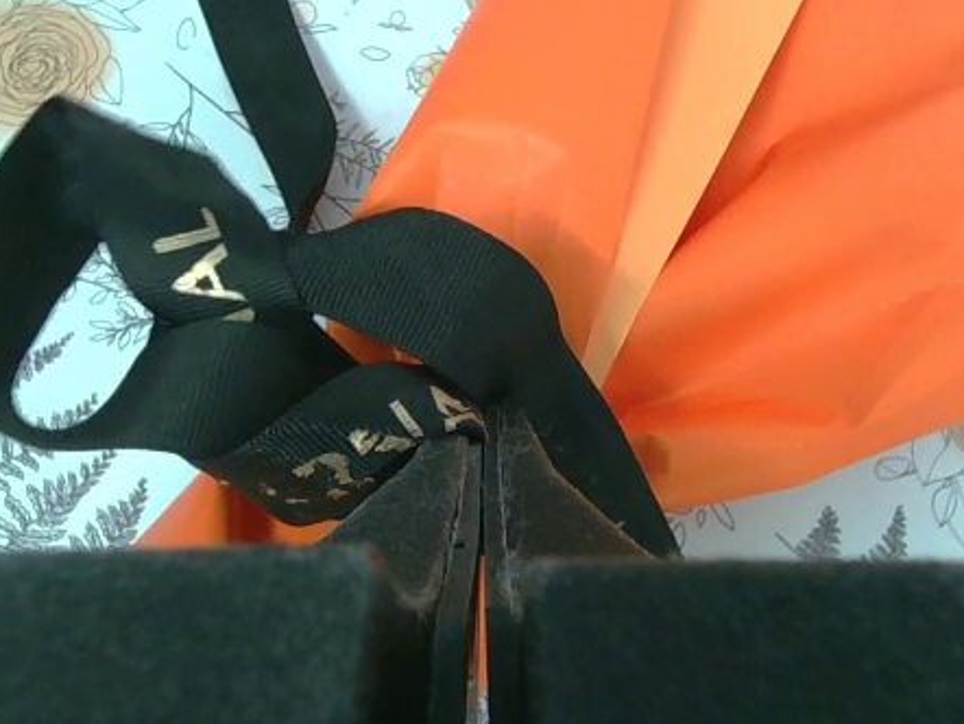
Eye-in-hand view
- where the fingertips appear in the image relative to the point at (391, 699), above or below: above
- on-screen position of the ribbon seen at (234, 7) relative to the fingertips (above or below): above
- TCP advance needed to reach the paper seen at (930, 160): 2.4 in
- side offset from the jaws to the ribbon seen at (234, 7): left by 3.0 in
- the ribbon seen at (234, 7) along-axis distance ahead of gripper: 5.9 in
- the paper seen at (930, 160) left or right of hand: right
